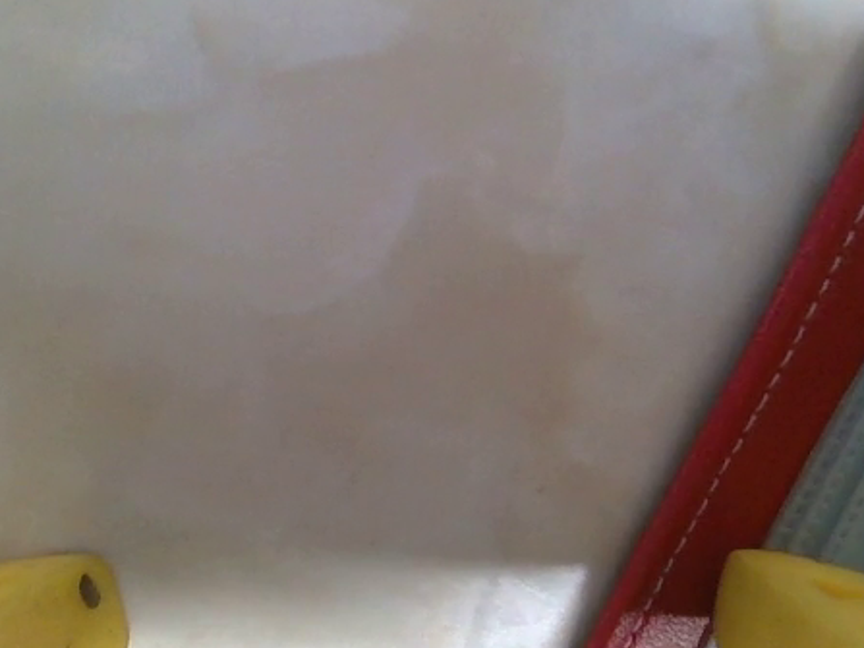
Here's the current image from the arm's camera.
Q: Work out how far the card holder at pixel (849,300) is from the camera's viewpoint. [inches] Digits only.
A: 3.4
Q: Which way must you shift to be aligned with the card holder at pixel (849,300): left or right?
A: right
Q: Looking at the wrist camera feed, what's the up/down separation between the card holder at pixel (849,300) and the gripper's pointing line? [inches]
A: up 1.4
